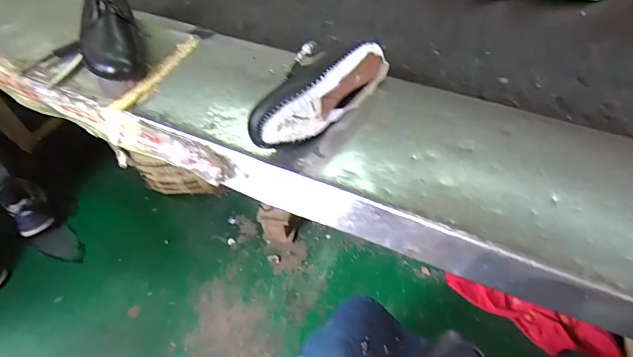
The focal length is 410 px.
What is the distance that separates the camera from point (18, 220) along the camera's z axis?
1236 millimetres

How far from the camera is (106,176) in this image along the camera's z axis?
1.419m

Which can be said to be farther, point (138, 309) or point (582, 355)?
point (138, 309)

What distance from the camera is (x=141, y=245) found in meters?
1.247

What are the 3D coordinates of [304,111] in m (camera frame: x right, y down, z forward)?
(-0.014, -0.079, 0.482)

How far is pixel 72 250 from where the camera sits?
125.8 cm

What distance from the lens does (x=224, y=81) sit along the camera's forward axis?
0.612 m

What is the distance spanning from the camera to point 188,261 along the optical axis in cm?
121.3

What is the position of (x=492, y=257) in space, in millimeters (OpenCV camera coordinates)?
(180, 80, 414)

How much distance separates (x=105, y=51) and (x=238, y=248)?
2.417 ft

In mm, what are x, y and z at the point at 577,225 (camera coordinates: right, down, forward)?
(274, 49, 425)

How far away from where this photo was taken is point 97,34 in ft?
2.067

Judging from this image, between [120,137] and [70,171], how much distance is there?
103.7 centimetres

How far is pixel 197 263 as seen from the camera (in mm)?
1204

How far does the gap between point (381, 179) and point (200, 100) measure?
0.298 metres

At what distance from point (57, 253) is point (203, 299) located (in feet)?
1.698

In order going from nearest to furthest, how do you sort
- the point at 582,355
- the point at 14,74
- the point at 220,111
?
the point at 220,111, the point at 14,74, the point at 582,355

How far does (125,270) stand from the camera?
1188 millimetres

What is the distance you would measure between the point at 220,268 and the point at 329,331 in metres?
0.689

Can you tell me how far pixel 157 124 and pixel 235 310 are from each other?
684 millimetres

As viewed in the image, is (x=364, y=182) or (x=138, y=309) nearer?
(x=364, y=182)

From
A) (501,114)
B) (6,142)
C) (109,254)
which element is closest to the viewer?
(501,114)

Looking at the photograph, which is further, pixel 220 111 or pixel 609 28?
pixel 609 28
